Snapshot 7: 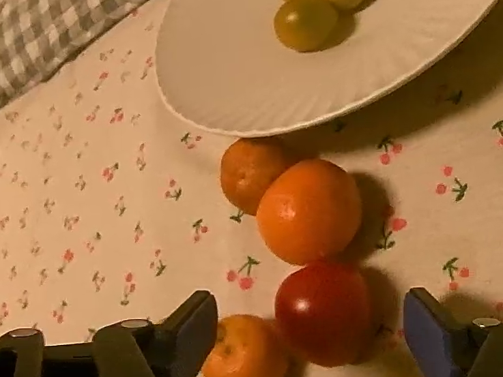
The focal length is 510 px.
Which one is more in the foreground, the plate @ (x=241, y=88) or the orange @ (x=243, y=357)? The orange.
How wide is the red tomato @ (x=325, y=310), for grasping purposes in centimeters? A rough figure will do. 4 cm.
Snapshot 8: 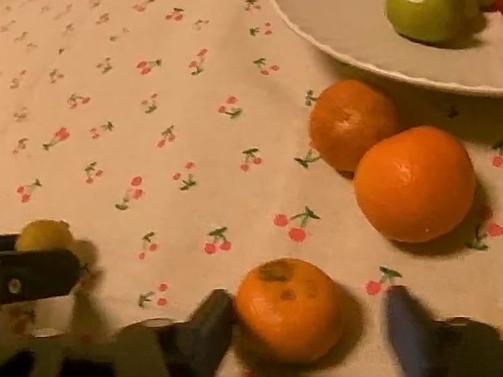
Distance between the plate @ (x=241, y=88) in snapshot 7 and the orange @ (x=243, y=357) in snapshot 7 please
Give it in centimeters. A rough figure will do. 13 cm.
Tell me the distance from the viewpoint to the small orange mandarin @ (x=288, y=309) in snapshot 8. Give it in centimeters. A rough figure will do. 15 cm.
